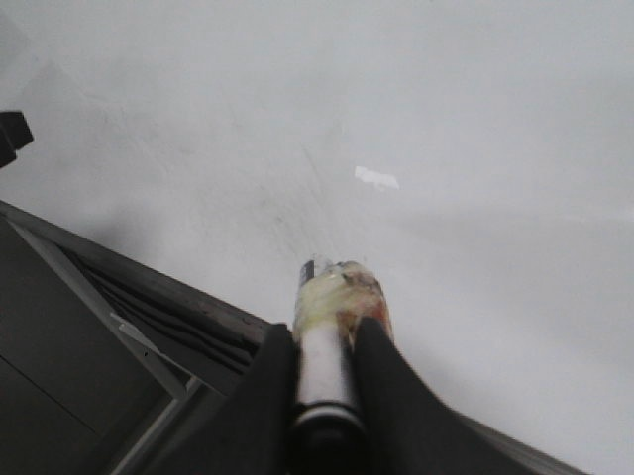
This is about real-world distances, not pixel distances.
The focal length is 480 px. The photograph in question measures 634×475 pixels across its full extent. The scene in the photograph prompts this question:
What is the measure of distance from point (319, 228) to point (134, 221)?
22.9 cm

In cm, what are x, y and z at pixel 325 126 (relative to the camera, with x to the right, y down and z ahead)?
(0.3, -6.7, 32.3)

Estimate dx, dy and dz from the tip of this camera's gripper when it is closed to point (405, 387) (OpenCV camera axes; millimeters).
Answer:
(14, -5, -35)

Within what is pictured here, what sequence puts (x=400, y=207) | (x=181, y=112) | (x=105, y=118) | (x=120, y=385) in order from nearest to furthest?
(x=400, y=207), (x=181, y=112), (x=105, y=118), (x=120, y=385)

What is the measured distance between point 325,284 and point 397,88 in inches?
7.49

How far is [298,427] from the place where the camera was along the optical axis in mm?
84

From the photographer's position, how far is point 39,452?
44.56 inches

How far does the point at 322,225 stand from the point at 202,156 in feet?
0.450

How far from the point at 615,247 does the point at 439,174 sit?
0.093 metres

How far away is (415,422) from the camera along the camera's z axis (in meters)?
0.072

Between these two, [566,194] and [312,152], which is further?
[312,152]

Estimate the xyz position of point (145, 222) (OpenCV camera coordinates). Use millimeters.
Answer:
(-167, -5, 461)

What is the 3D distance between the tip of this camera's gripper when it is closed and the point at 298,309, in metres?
0.016

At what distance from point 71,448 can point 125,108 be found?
106.8 centimetres

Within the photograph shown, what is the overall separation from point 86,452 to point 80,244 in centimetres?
94.6

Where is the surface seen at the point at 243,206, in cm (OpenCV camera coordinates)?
(-6.0, -1.6, 37.6)

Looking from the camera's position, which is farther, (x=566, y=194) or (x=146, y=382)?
(x=146, y=382)

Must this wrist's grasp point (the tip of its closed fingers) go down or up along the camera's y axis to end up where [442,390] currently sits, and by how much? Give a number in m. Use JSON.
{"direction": "down", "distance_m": 0.062}

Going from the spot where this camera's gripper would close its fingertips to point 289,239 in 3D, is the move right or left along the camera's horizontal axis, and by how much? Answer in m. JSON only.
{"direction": "left", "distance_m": 0.023}

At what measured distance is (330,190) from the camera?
323 mm

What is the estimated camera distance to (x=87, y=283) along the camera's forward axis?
1.009 m

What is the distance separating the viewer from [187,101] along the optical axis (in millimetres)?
413

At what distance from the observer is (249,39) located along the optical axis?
0.364 meters

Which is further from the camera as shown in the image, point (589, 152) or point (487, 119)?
point (487, 119)

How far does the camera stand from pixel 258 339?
0.367 metres

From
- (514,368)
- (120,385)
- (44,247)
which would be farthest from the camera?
(120,385)

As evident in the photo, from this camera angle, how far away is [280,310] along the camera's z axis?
0.357 meters
